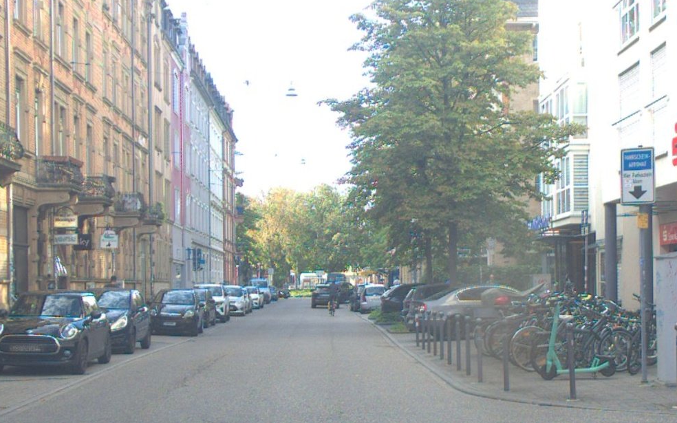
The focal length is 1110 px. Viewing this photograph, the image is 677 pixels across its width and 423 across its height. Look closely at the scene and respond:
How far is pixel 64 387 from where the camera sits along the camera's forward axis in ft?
56.8

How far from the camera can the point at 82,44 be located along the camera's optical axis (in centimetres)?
4292

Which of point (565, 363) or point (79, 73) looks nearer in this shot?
point (565, 363)

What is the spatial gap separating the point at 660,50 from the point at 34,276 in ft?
67.6

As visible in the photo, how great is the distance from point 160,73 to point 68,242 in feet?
89.2

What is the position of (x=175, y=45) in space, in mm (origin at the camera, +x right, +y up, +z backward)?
(-9790, 9457, -67690)

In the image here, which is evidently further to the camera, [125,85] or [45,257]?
[125,85]

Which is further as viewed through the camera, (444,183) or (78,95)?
(78,95)

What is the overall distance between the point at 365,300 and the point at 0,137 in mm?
37036

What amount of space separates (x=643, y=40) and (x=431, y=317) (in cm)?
774

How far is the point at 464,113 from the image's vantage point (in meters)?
36.5

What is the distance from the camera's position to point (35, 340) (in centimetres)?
1967

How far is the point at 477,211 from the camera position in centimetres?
3553

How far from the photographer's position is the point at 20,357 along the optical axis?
19.6 m

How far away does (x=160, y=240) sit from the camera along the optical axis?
6147 centimetres

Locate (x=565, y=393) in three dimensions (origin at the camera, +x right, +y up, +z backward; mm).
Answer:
(2973, -2269, -14337)

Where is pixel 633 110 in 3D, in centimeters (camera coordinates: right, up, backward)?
(703, 230, -2644)

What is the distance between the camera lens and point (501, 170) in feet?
113

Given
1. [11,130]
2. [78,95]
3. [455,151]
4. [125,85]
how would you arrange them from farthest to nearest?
[125,85] > [78,95] > [455,151] > [11,130]

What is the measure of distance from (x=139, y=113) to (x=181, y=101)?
16528mm

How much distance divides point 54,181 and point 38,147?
59.5 inches

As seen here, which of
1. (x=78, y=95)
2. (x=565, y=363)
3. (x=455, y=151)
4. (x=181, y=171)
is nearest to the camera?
(x=565, y=363)

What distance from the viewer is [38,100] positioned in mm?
35938
